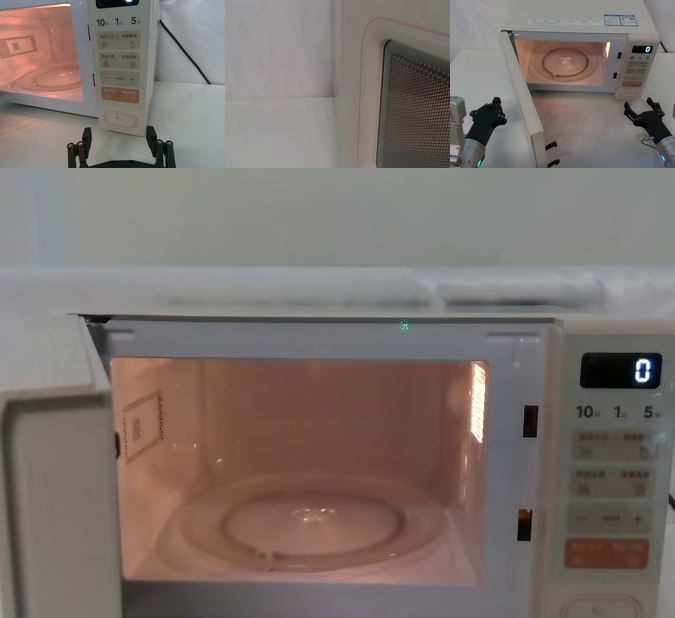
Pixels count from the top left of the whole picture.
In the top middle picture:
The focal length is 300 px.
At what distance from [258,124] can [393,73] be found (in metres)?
0.320

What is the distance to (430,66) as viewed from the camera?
186mm

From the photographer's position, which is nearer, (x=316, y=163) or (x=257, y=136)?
(x=316, y=163)

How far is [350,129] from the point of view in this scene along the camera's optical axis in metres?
0.287

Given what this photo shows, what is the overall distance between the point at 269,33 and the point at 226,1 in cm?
8.7

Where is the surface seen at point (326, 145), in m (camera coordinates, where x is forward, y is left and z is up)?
(0.432, 0.016, -0.090)

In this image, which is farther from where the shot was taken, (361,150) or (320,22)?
(320,22)

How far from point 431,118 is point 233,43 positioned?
43.2cm

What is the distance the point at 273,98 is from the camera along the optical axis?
58.2cm

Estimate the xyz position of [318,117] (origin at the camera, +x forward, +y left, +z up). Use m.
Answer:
(0.513, 0.032, -0.058)

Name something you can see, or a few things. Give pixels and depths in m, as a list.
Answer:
- door (355, 94): 0.271 m

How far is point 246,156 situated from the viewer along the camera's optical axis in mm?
407

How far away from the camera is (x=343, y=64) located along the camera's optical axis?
261 millimetres

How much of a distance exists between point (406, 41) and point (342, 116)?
117 millimetres

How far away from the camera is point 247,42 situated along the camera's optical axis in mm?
537

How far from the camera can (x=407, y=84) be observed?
0.693 feet

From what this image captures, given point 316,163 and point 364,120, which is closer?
point 364,120

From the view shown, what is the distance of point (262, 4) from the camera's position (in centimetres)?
51.4
